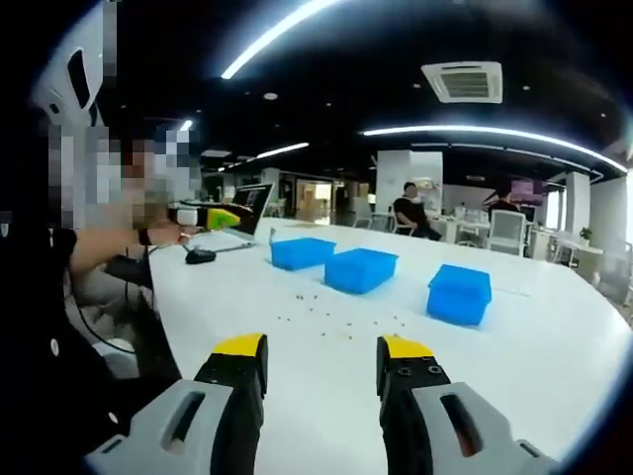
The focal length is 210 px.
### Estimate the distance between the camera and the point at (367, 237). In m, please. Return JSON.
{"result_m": 1.034}

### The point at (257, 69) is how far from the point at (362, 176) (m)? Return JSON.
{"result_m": 3.261}

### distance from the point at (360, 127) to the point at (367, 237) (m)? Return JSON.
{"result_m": 3.428}

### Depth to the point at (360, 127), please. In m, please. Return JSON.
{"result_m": 3.609}

